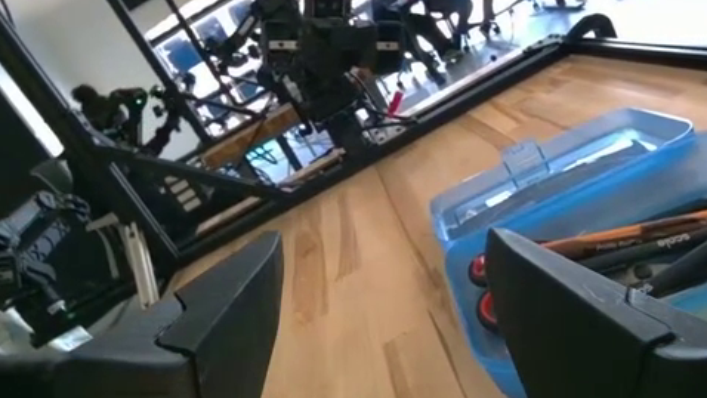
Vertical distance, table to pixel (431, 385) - 0 cm.
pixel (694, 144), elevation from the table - 3 cm.
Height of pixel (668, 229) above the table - 2 cm.
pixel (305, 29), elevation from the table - 22 cm.
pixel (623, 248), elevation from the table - 2 cm.
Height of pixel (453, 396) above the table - 0 cm.
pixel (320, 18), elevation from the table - 23 cm.
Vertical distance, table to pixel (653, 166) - 2 cm.
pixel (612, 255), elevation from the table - 2 cm.
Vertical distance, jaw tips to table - 19 cm.
